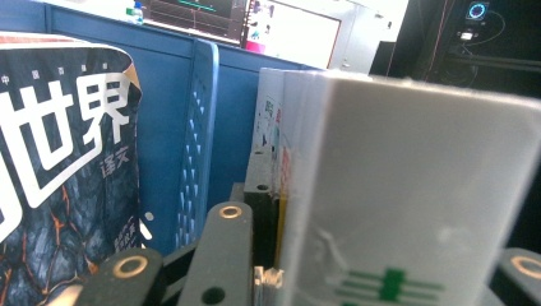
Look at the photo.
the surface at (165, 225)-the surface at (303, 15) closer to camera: The surface at (165, 225)
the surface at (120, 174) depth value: 16.7 centimeters
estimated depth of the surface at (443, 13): 125.3 centimeters
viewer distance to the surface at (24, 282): 9.1 centimeters
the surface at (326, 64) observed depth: 189.9 centimeters
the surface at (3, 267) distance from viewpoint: 8.3 centimeters
